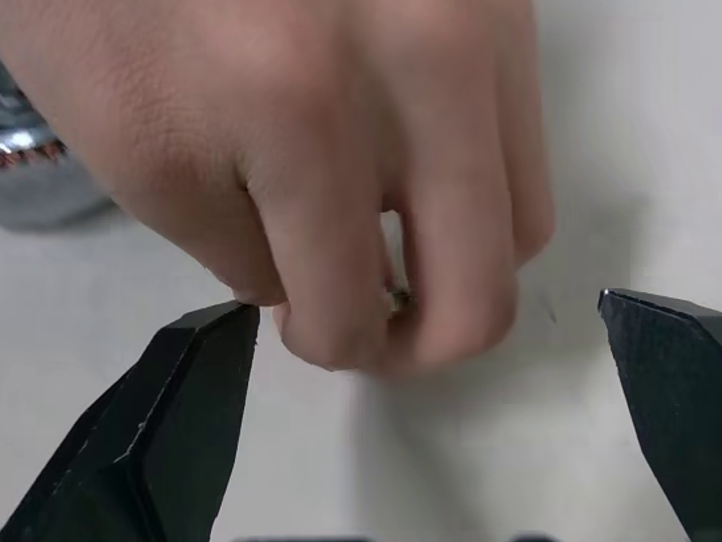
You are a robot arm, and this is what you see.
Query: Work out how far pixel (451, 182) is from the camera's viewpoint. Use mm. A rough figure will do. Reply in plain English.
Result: It's about 80 millimeters away.
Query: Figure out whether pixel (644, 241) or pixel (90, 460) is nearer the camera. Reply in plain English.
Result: pixel (90, 460)
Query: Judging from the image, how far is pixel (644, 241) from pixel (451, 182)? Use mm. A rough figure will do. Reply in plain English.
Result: Around 92 millimeters.
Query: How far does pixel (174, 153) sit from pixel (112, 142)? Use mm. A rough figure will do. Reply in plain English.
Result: That's roughly 8 millimeters.
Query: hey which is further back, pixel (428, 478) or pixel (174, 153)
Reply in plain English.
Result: It's pixel (428, 478).
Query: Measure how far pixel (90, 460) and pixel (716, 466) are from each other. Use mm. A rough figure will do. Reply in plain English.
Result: My estimate is 80 millimeters.
